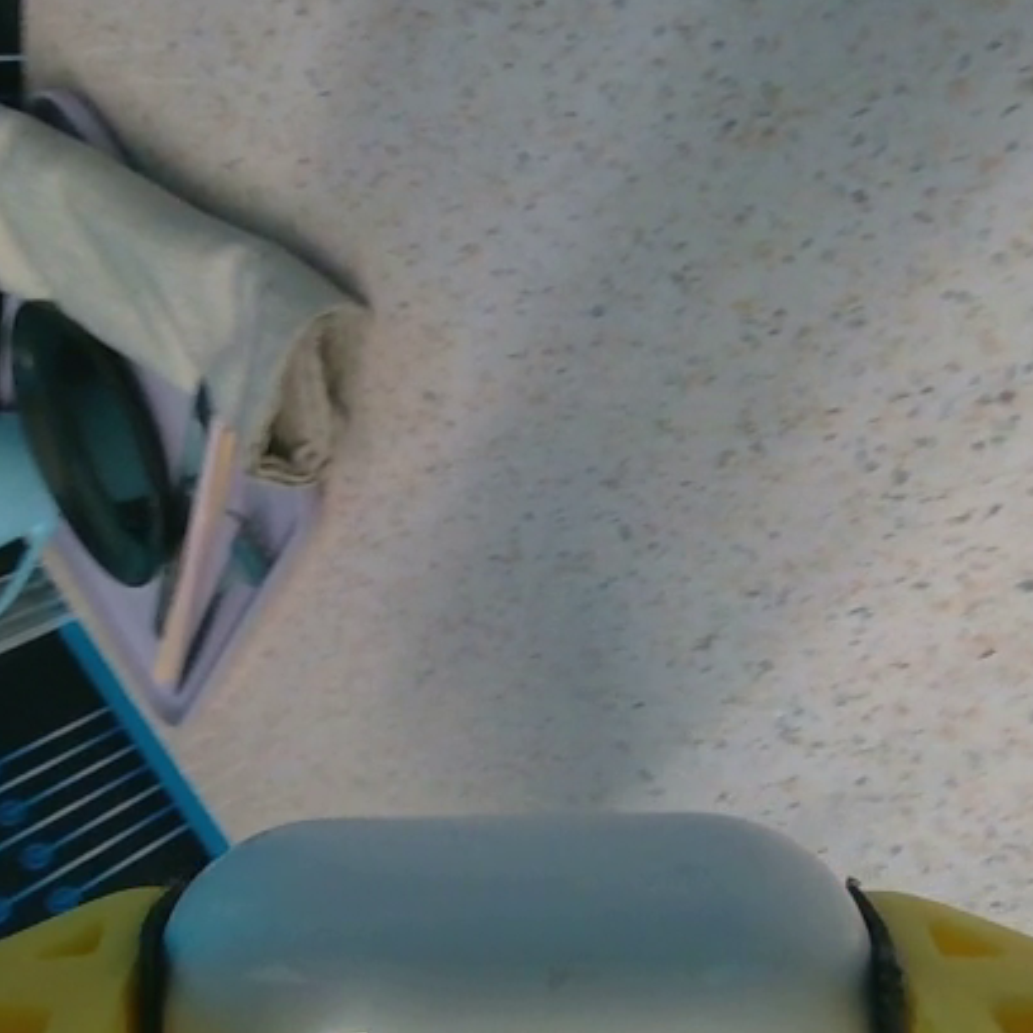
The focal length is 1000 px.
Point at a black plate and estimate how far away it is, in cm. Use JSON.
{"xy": [84, 411], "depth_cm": 50.4}
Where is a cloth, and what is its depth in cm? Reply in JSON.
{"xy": [191, 297], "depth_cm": 35.0}
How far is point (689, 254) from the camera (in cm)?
23.5
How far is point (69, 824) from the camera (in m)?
0.698
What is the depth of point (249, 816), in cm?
60.6
